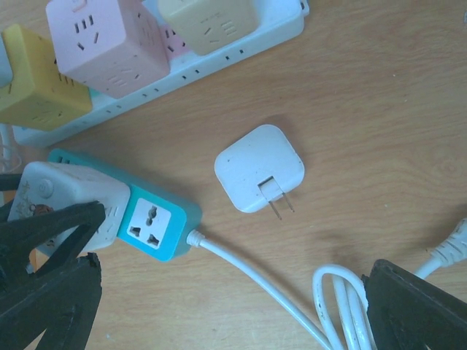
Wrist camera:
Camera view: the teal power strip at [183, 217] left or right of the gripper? left
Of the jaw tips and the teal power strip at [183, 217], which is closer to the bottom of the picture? the jaw tips
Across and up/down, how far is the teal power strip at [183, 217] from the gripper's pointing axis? 4.0 cm to the left; 6.1 cm down
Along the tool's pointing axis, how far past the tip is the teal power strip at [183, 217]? about 12.0 cm
